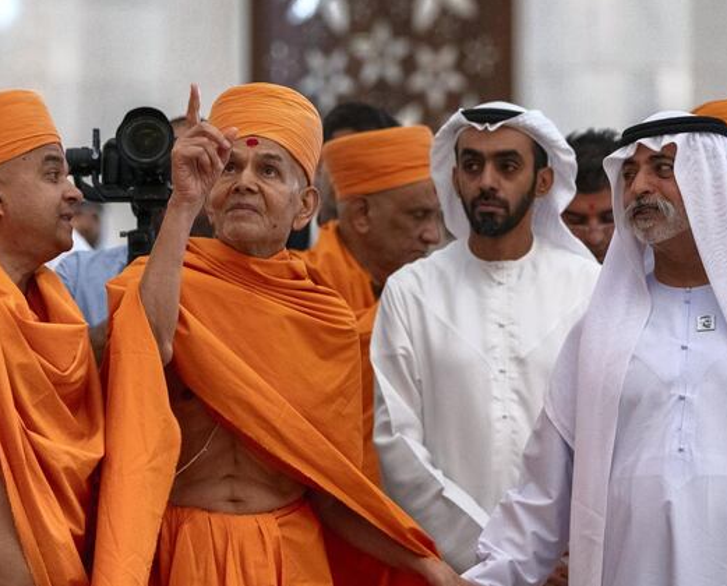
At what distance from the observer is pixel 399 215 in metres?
11.1

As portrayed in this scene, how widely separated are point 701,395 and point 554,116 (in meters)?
9.79

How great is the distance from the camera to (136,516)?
740 centimetres

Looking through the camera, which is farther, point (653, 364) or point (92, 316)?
point (92, 316)

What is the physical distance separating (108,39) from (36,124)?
1120cm

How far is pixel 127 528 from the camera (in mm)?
7366

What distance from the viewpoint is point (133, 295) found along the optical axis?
7638 millimetres

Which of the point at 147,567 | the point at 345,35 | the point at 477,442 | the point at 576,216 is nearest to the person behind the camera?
the point at 147,567

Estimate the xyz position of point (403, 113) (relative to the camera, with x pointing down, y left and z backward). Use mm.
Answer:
(-967, -218, -19578)

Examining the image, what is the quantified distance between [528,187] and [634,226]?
5.80 feet

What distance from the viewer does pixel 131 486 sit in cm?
742

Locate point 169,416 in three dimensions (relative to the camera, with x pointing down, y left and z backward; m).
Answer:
(0.26, 0.40, -7.58)

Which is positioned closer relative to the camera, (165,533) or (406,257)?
(165,533)

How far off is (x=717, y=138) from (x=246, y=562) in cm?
139

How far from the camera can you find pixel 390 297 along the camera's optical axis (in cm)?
966

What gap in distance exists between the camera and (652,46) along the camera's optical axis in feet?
56.8

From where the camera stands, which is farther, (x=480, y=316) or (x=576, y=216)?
(x=576, y=216)

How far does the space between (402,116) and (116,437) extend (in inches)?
481

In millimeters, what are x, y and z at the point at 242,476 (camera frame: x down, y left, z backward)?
(408, 270, -8070)

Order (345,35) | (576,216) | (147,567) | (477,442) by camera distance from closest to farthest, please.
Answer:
(147,567)
(477,442)
(576,216)
(345,35)

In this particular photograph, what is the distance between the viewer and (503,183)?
9689 millimetres

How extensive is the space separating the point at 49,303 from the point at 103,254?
285 centimetres

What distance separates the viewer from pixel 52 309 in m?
7.72
